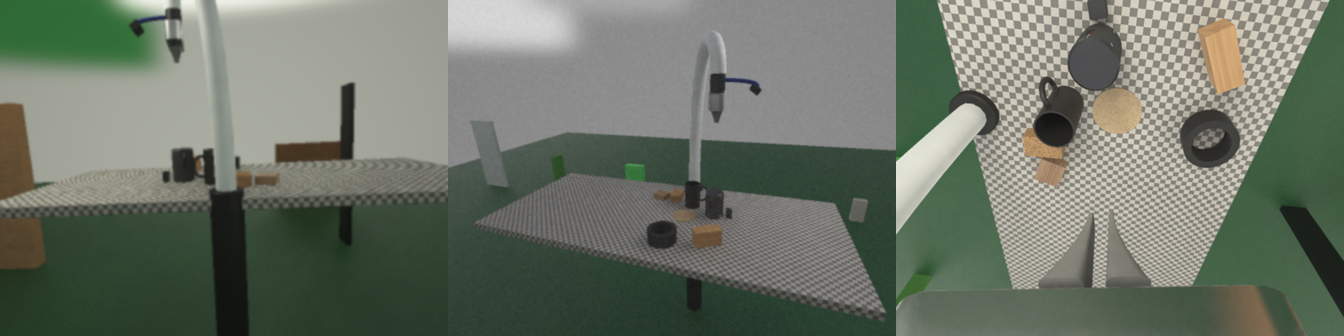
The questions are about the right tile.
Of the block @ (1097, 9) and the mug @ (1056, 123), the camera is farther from the mug.
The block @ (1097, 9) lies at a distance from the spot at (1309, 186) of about 1732 mm.
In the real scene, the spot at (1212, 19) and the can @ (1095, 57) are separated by 211 mm, point to point.
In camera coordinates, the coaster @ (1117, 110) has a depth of 535 mm.
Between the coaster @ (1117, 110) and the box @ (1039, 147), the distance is 175 mm.
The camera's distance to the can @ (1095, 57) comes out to 374 mm.
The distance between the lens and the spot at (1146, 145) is 586 mm.
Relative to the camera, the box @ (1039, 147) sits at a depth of 556 mm.
